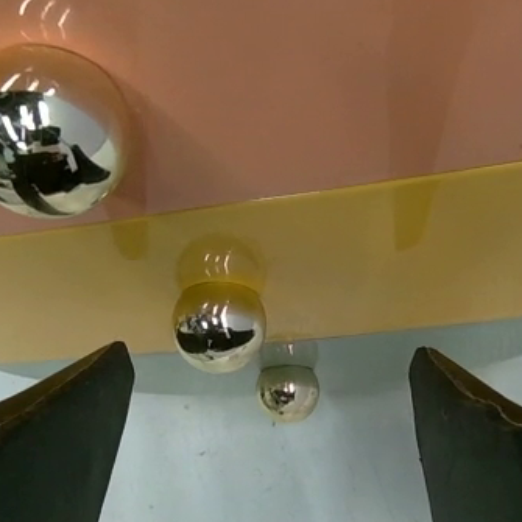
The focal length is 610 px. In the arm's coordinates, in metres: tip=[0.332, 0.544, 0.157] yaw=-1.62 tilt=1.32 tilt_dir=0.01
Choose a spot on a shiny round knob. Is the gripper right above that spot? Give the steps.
Shiny round knob: at (220, 320)
Spot straight below the gripper: (269, 362)
Gap right in the image ≈ -0.007 m
Gap up in the image ≈ 0.006 m
Image right, in the arm's axes = (cos(yaw), sin(yaw)) = (cos(-1.62), sin(-1.62)) = (-0.049, -0.999)
Image up, in the arm's axes = (-sin(yaw), cos(yaw)) = (0.999, -0.049)
Move = gap right · image right + gap up · image up = -0.007 · (-0.049, -0.999) + 0.006 · (0.999, -0.049) = (0.006, 0.007) m
Goal = tip + move = (0.332, 0.544) + (0.006, 0.007) = (0.338, 0.551) m
Distance to move = √(0.006² + 0.007²) = 0.009 m
Lined up (within 0.02 m)? 0.009 < 0.02, so yes
